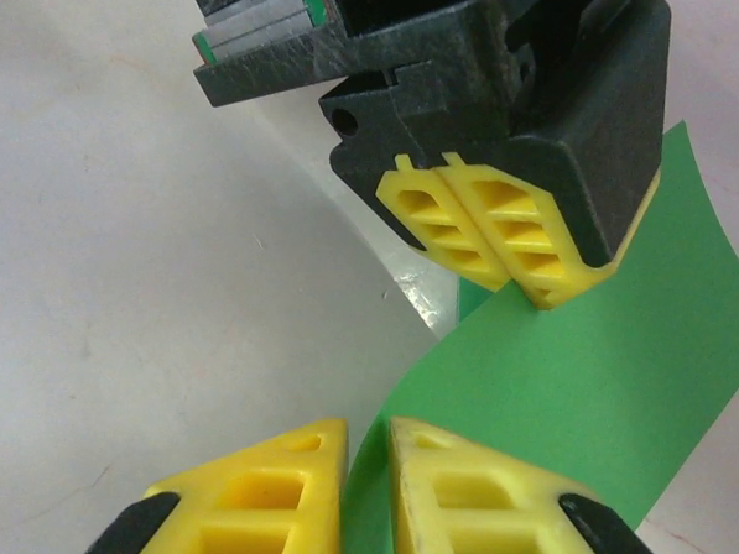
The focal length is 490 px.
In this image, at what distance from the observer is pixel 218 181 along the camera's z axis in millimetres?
164

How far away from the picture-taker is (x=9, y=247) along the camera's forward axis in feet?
0.450

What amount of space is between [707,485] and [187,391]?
175 mm

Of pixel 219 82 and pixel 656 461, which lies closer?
pixel 219 82

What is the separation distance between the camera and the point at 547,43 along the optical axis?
0.078 metres

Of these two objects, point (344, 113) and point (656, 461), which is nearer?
point (344, 113)

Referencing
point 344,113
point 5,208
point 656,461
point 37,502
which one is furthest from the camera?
point 656,461

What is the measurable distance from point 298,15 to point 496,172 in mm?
41

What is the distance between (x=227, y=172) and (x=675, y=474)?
18.5 cm

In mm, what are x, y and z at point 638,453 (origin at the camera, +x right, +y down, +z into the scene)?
(90, 59, 164)

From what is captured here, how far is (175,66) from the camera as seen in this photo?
178mm

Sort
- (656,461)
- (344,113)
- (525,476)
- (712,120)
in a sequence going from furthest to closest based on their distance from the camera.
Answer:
(712,120)
(656,461)
(344,113)
(525,476)

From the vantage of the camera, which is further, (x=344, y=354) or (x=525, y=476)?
(x=344, y=354)

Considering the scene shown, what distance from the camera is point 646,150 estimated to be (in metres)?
0.093

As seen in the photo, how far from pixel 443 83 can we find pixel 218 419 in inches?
4.24

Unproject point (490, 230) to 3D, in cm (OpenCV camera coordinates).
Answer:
(2.4, -0.9, 9.8)

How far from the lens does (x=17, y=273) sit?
13.5 centimetres

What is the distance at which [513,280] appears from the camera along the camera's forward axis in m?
0.122

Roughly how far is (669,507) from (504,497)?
0.419 ft

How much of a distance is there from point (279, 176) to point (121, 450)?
0.099 metres

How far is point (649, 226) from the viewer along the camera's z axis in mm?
191

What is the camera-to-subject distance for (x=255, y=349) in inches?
5.72

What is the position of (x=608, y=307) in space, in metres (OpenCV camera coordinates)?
(0.082, 0.010, 0.168)
